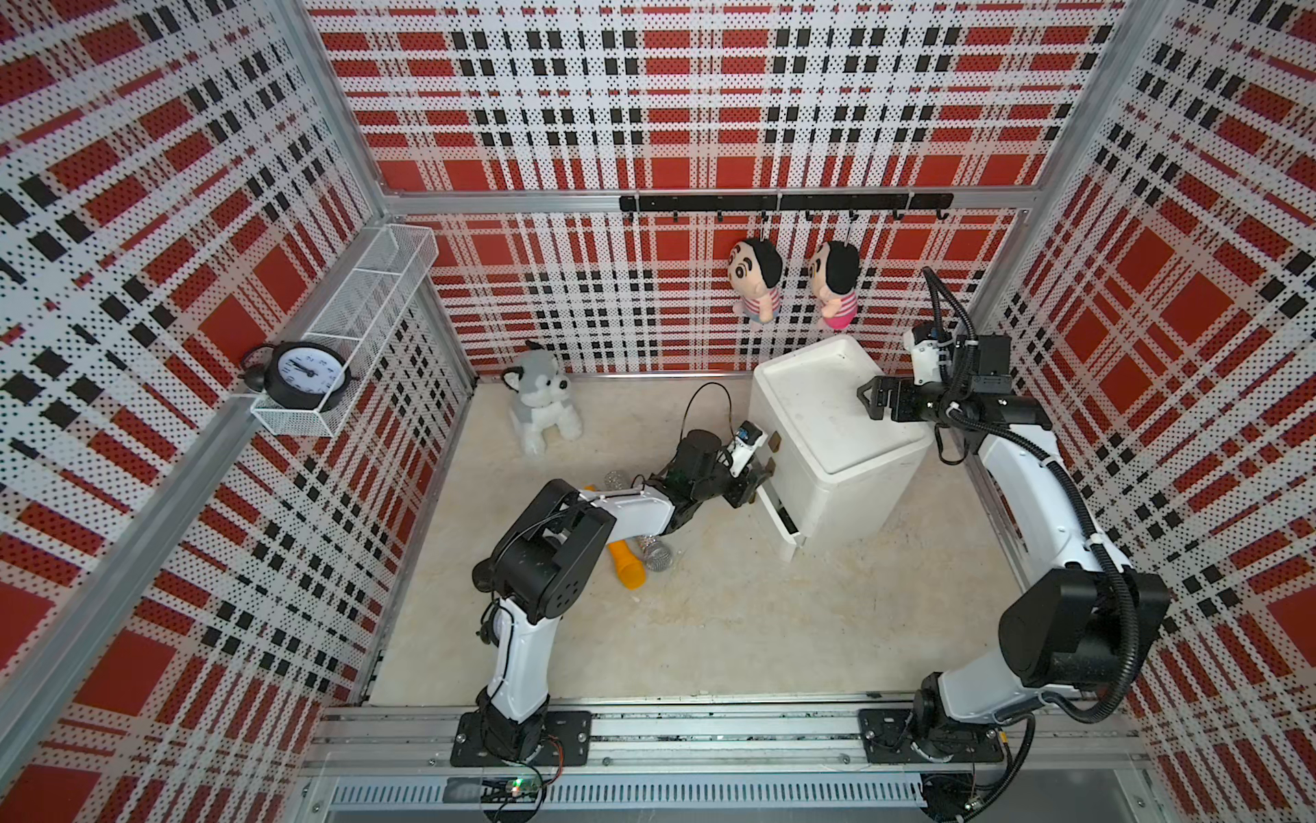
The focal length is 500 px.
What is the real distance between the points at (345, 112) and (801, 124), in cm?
73.1
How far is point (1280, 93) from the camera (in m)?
0.565
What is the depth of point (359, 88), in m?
0.788
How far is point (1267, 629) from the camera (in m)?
0.582
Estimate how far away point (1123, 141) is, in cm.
77.1
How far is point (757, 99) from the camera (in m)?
0.803
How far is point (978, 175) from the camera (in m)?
0.902
